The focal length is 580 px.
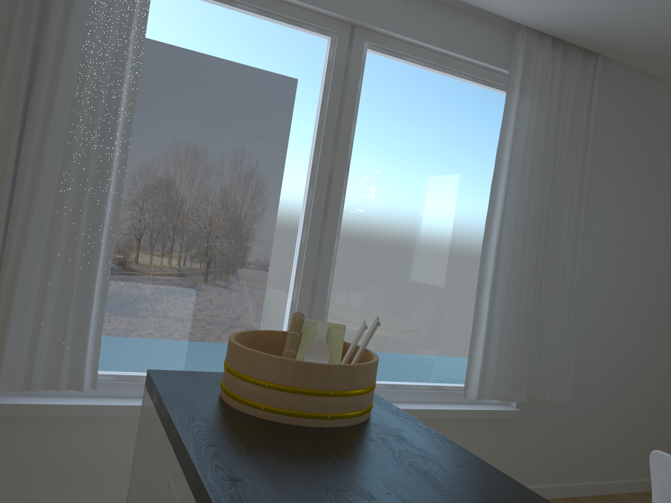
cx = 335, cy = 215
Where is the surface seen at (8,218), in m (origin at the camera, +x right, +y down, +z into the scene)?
(-1.26, 0.01, 2.24)

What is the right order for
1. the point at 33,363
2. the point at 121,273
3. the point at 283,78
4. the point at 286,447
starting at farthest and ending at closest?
the point at 283,78, the point at 121,273, the point at 33,363, the point at 286,447

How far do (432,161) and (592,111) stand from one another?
1105mm

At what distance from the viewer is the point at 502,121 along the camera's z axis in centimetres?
328

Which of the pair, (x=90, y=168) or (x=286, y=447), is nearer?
(x=286, y=447)

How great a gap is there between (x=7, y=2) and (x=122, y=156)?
2.30 ft

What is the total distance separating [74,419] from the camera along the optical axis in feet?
7.86

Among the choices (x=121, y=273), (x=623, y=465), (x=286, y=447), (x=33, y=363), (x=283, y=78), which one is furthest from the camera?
(x=623, y=465)

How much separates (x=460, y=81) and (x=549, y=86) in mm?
529

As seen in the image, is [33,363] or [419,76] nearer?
[33,363]

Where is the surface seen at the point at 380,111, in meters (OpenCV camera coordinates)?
(0.24, -0.55, 3.08)

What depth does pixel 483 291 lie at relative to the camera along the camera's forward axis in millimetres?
3225

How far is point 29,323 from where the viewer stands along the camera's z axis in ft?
7.27

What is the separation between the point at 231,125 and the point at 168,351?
1084 millimetres

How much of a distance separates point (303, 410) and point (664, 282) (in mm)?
3534

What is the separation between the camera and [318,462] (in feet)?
3.50

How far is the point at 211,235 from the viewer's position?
107 inches

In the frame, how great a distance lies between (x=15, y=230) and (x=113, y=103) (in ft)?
2.06

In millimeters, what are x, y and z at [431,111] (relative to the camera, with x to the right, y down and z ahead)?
(533, -573, 3217)

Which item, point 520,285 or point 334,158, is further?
point 520,285

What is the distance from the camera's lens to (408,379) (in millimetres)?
3192

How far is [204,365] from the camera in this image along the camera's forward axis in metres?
2.71

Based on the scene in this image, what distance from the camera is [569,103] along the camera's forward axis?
344 cm
